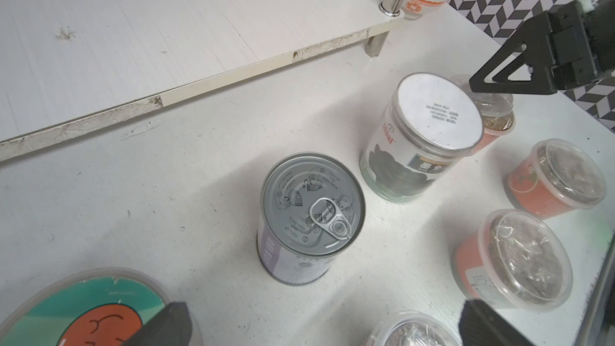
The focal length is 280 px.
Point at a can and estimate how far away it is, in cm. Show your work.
Pixel: (314, 205)
Opposite edges: (260, 215), (362, 224)
Size in pixels = sqrt((362 - 260)^2 + (224 - 215)^2) = 102 px
True size: about 7.0 cm
Depth = focal length * true size / size in pixels = 280 * 7.0 / 102 = 19.2 cm
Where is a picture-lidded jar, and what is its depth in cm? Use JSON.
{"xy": [429, 131], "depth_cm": 23.5}
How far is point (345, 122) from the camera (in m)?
0.349
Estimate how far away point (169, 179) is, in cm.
26.5
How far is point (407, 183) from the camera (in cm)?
27.2
